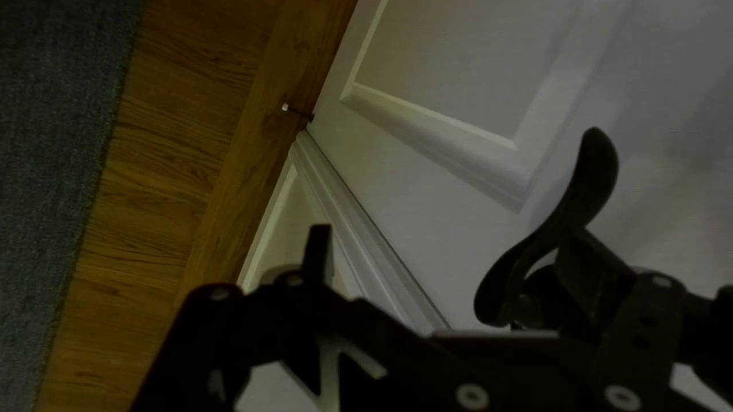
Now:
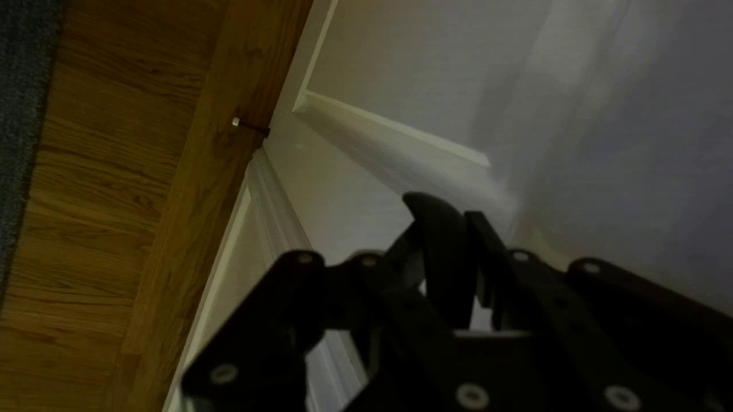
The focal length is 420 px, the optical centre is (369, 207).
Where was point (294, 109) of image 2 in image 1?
[341, 97]
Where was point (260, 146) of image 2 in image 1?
[303, 129]
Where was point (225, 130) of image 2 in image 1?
[273, 114]
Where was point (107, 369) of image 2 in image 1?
[160, 321]
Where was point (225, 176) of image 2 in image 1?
[271, 155]
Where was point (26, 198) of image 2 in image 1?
[103, 167]
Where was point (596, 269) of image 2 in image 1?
on the gripper
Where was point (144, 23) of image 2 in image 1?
[209, 17]
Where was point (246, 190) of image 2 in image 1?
[291, 167]
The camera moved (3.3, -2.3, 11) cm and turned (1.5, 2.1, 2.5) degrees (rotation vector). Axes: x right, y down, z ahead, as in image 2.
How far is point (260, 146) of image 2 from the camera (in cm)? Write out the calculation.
Match in image 1: (303, 129)
Lens distortion: small
Corrected for the turn = (303, 129) rotated by (-1.5, -2.1, -2.5) degrees = (284, 143)
Parallax in x = 284 - 260 = 24 px
Pixels from centre = 284 - 369 = -85 px
Depth = (focal length × move right - pixels from centre × move ahead) / parallax = (420 × 3.3 - (-85) × 11) / 24 = (1386 - (-935)) / 24 = 2321 / 24 = 96.7 cm
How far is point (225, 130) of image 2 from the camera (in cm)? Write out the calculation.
Match in image 1: (273, 114)
Lens distortion: small
Corrected for the turn = (273, 114) rotated by (-1.5, -2.1, -2.5) degrees = (253, 129)
Parallax in x = 253 - 225 = 28 px
Pixels from centre = 253 - 369 = -116 px
Depth = (focal length × move right - pixels from centre × move ahead) / parallax = (420 × 3.3 - (-116) × 11) / 28 = (1386 - (-1276)) / 28 = 2662 / 28 = 95.1 cm
